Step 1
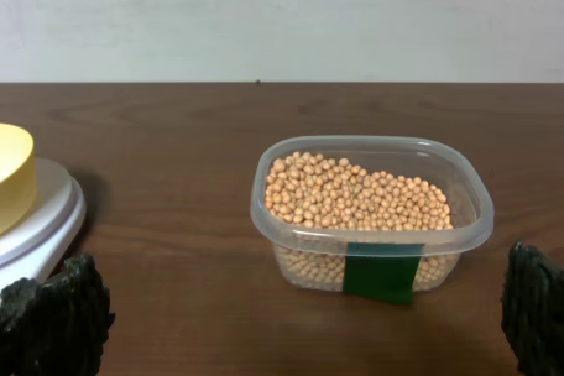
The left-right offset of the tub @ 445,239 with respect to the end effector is 8.9 cm right.
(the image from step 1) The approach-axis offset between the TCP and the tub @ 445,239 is 12.3 cm.
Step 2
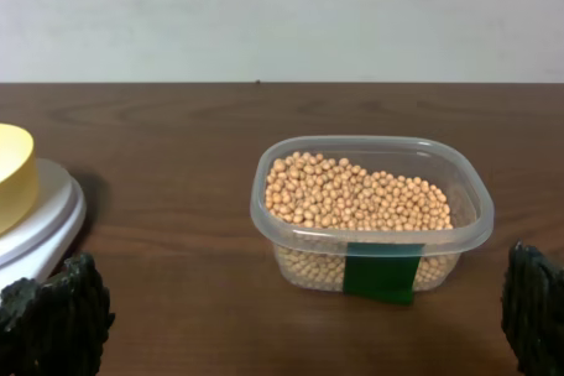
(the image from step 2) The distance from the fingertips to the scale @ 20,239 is 27.6 cm.
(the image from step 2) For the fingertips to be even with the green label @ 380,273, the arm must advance 13.4 cm.
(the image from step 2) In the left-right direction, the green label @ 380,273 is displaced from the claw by 5.6 cm right.
